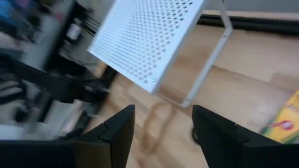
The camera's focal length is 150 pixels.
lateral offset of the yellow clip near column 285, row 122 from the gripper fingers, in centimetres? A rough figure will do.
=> 20 centimeters to the right.
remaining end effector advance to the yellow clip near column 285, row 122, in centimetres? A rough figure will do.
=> Roughly 10 centimeters.
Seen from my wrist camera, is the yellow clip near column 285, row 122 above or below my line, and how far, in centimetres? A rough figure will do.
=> 8 centimeters down.
